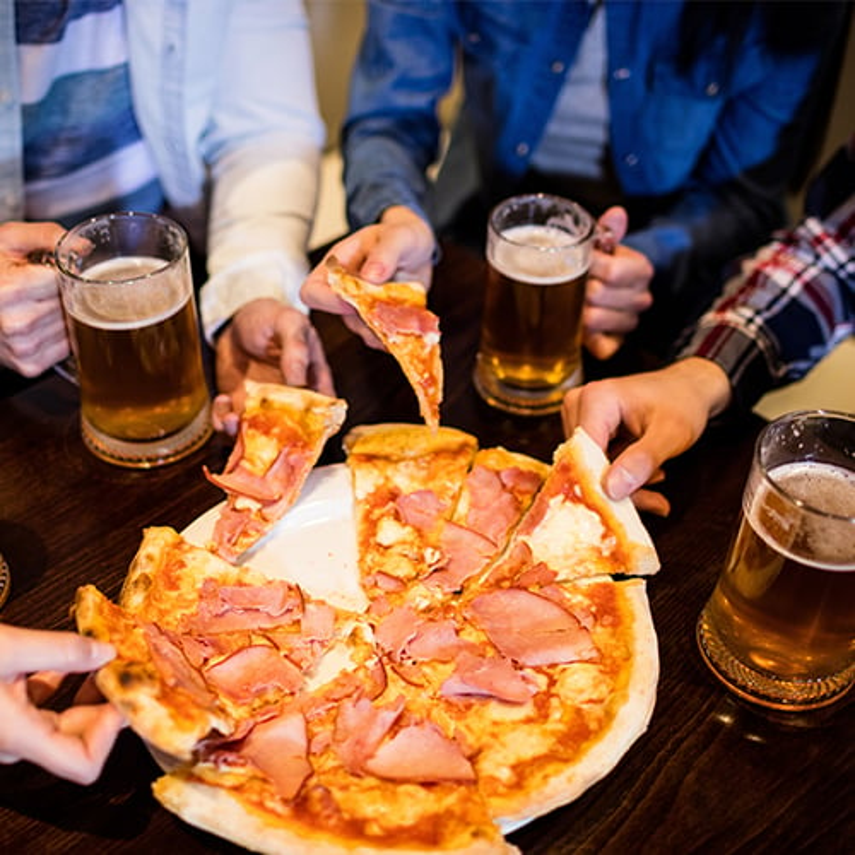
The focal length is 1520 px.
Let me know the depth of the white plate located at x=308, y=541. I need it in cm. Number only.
91
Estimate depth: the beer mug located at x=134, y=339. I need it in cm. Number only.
91
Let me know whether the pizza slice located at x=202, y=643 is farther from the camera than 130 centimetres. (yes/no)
No.
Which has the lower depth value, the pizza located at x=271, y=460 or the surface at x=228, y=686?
surface at x=228, y=686
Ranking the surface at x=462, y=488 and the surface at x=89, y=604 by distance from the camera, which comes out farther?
surface at x=462, y=488
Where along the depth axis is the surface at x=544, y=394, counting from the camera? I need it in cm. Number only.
101
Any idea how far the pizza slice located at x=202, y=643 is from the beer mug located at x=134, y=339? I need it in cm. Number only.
20
